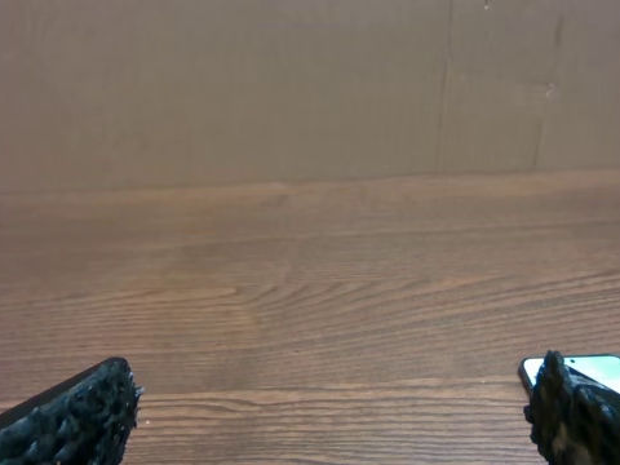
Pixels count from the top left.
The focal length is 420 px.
Tell me which way, left or right, the TCP should go for the phone.
=> Right
How far must you still advance to be level with the phone? Roughly is fine.
=> ~15cm
